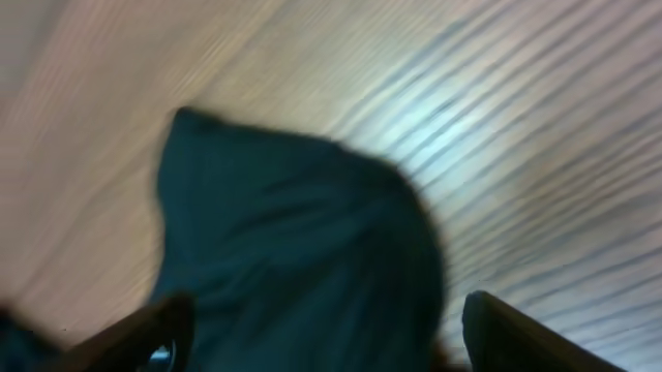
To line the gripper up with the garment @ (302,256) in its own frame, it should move 2 centimetres to the left and 6 centimetres down.
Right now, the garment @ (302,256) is 13 centimetres from the gripper tips.
